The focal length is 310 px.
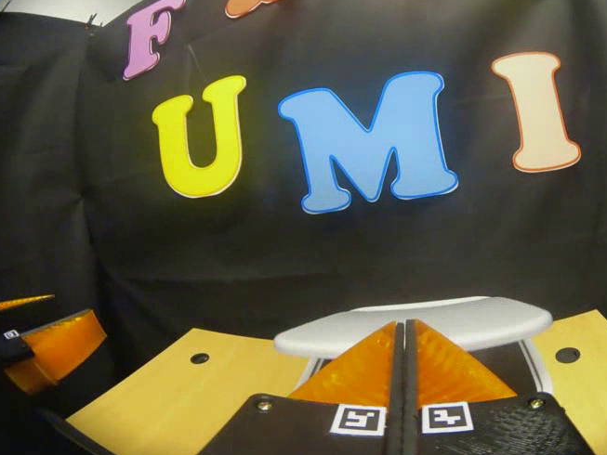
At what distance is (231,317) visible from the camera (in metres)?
0.75

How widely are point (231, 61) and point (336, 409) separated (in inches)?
29.33

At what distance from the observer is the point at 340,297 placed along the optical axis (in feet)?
2.16

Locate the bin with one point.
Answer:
[430,322]

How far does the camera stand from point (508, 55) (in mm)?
396

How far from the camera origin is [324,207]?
619 millimetres

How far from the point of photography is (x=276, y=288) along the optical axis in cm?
69.3

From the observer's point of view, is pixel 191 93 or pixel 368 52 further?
pixel 191 93

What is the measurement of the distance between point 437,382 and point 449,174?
52.2 centimetres

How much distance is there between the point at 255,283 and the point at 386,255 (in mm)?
320

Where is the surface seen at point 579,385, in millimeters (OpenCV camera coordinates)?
(418, 344, 274)

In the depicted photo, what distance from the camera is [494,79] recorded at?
1.399ft

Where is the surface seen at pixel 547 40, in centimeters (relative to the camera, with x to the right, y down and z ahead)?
(46.8, -45.4, 34.4)

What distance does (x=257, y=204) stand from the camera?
2.160ft

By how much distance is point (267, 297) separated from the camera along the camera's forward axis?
70.6cm

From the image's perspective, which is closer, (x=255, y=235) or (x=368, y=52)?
(x=368, y=52)

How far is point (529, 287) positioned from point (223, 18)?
107.0 centimetres
